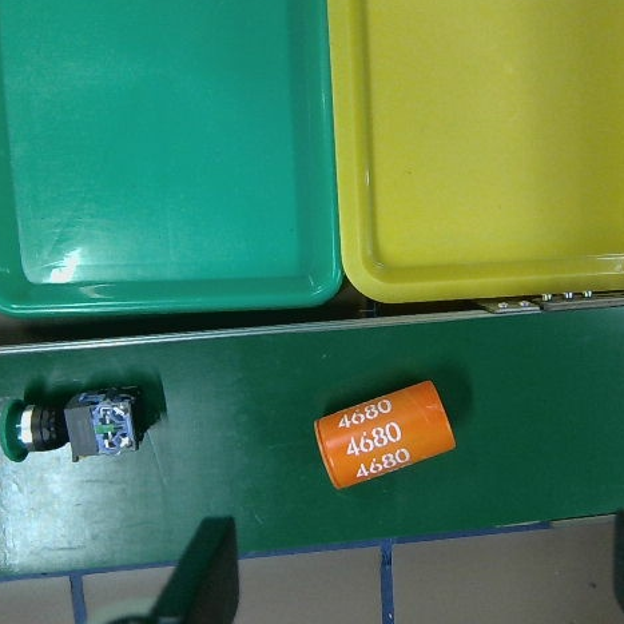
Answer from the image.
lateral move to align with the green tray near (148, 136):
0.173 m to the left
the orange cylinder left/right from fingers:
0.002 m to the left
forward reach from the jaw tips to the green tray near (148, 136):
0.297 m
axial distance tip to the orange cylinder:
0.227 m
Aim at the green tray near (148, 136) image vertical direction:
up
